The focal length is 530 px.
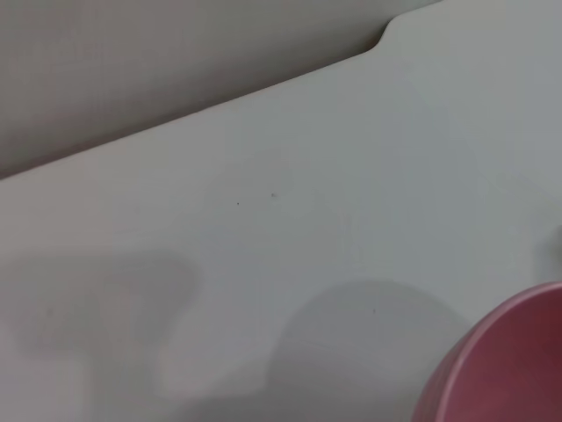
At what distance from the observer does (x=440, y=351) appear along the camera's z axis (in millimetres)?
307

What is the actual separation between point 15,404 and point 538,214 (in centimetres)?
33.9

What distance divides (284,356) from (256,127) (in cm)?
15.5

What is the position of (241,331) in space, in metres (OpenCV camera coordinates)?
(-0.018, 0.064, 0.288)

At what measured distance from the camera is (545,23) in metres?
0.49

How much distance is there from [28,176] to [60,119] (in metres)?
0.04

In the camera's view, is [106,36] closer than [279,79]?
Yes

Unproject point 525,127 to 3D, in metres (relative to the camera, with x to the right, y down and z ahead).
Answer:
(0.193, -0.066, 0.416)

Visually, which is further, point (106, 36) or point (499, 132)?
point (499, 132)

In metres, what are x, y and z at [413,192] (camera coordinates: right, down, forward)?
(0.093, -0.014, 0.361)

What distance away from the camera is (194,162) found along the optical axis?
33.7 centimetres

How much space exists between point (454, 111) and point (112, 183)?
25.6cm

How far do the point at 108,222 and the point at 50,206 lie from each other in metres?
0.03

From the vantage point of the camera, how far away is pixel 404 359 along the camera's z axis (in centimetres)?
30.0

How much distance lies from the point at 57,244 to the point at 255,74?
0.628ft

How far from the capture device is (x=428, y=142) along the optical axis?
1.269ft

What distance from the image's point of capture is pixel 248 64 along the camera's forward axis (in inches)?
15.15

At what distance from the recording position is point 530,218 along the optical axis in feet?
1.22

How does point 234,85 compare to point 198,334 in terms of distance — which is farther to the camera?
point 234,85

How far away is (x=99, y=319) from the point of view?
0.28 metres

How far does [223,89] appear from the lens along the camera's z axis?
0.39 m
